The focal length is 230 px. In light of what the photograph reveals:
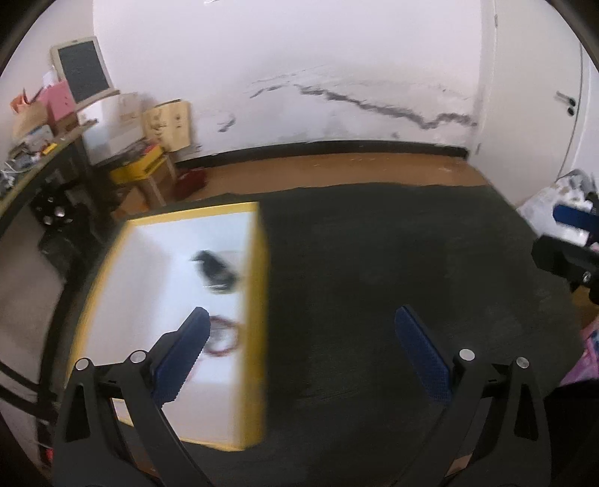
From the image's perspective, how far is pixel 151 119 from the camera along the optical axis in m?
1.139

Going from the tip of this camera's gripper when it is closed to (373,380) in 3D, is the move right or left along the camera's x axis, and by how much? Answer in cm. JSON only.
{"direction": "right", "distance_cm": 9.3}

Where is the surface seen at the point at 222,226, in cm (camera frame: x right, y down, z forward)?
(-12.2, -2.6, 35.3)

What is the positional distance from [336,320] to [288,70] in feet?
4.852

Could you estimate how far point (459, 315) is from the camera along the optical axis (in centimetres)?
28.7

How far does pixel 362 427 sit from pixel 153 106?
74.75 inches

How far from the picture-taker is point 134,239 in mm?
333

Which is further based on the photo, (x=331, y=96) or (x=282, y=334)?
(x=331, y=96)

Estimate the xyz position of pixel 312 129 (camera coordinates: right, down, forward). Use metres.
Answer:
(0.086, -0.790, 1.474)

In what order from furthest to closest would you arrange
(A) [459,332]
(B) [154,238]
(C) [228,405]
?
(B) [154,238]
(A) [459,332]
(C) [228,405]

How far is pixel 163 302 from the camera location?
1.099 ft

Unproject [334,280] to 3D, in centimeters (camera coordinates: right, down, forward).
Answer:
(5.4, 5.8, 35.5)

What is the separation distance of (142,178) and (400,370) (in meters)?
1.386

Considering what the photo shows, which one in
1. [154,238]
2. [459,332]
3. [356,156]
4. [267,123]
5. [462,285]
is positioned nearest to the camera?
[459,332]

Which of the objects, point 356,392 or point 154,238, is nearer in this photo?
point 356,392

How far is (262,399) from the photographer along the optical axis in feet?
0.772

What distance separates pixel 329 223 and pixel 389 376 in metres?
0.296

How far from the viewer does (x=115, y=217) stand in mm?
855

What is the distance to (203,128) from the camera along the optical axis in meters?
1.385

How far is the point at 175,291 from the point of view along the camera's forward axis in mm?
350

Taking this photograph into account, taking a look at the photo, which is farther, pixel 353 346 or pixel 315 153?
pixel 315 153

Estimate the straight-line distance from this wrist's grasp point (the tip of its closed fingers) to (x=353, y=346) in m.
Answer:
0.195

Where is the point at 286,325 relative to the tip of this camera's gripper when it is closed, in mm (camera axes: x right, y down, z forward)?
(-19, 81, 177)

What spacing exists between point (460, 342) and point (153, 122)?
1783mm

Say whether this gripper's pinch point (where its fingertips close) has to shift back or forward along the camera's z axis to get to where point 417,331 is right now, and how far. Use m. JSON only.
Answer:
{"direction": "back", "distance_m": 0.044}

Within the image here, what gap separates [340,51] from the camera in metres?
1.072

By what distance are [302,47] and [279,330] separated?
1.530 metres
